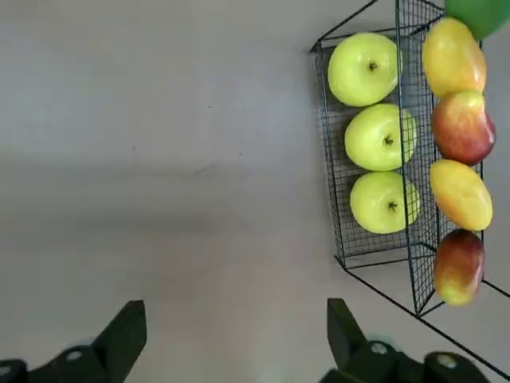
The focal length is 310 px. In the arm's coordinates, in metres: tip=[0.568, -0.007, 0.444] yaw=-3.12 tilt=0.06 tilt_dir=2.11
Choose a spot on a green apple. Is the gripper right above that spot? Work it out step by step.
Green apple: pixel (378, 207)
Spot straight below the gripper: (245, 185)
Gap right in the picture ≈ 0.216 m
Gap up in the picture ≈ -0.027 m
Picture right, in the arm's axes = (cos(yaw), sin(yaw)) = (cos(-3.12), sin(-3.12)) = (-1.000, -0.022)
Picture up, in the arm's axes = (-sin(yaw), cos(yaw)) = (0.022, -1.000)
Move = gap right · picture right + gap up · picture up = 0.216 · (-1.000, -0.022) + (-0.027) · (0.022, -1.000) = (-0.217, 0.022) m
New position = tip + move = (0.568, -0.007) + (-0.217, 0.022) = (0.351, 0.015) m
Length of the move = √((-0.217)² + 0.022²) = 0.218 m
Lined up (within 0.02 m)? 0.218 ≥ 0.02, so no
